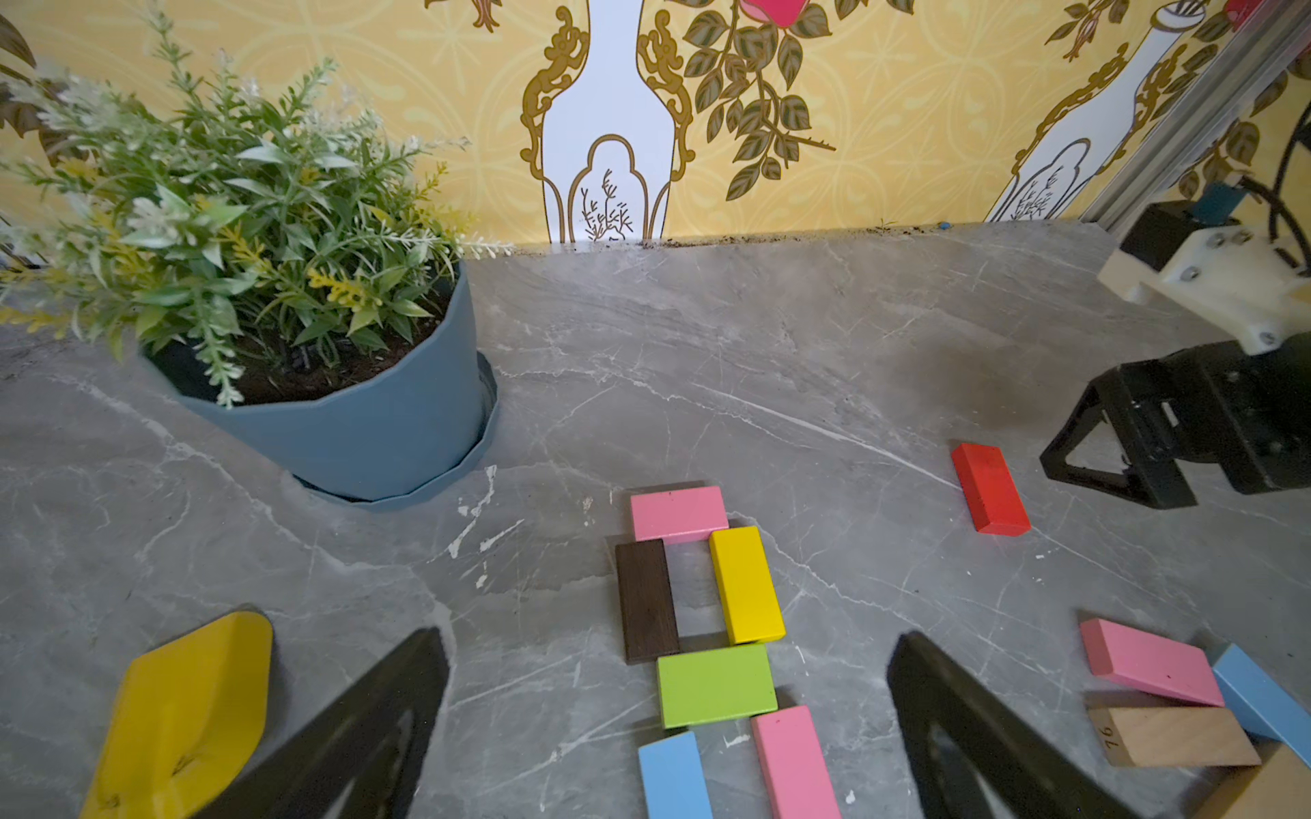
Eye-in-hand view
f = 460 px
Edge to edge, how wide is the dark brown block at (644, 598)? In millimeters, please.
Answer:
Approximately 30 mm
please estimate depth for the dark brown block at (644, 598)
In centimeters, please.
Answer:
Approximately 26.0 cm
